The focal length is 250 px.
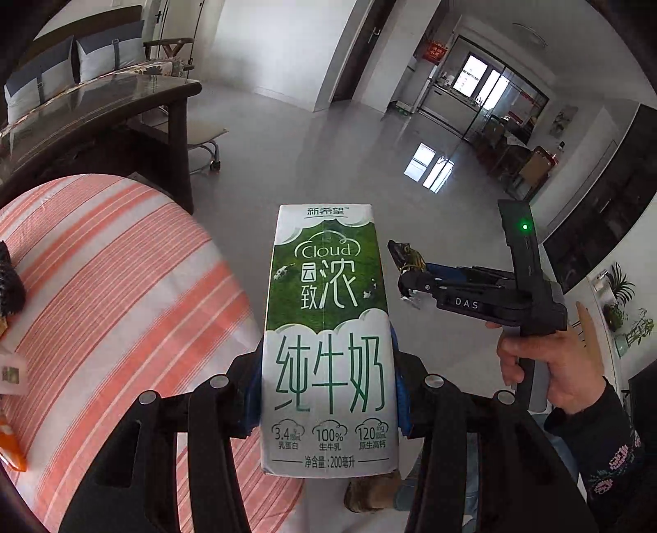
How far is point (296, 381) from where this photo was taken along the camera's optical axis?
3.41 inches

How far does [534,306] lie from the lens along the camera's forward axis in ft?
0.492

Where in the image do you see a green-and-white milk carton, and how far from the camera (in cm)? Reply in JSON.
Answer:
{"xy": [327, 328], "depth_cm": 9.7}

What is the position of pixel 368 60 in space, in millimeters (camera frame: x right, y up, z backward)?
(516, 2766, -2323)

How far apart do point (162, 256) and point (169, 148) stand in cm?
62.8

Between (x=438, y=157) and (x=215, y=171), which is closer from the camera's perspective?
(x=215, y=171)

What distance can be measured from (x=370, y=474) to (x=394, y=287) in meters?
0.903

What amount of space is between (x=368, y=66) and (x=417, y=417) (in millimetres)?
3627

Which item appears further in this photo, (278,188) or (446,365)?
(278,188)

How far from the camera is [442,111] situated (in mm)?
3879

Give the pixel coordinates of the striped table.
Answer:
(103, 287)

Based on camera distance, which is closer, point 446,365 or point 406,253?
point 406,253

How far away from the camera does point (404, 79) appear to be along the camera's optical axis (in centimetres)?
264.8

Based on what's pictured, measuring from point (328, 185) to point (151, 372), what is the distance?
1.200m

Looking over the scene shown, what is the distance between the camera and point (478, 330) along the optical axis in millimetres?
958

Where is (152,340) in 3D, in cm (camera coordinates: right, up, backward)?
(-13.8, -5.2, -15.8)

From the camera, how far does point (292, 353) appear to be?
9.2 cm

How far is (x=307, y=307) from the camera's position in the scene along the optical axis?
0.102m

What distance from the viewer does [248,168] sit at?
110.3 centimetres
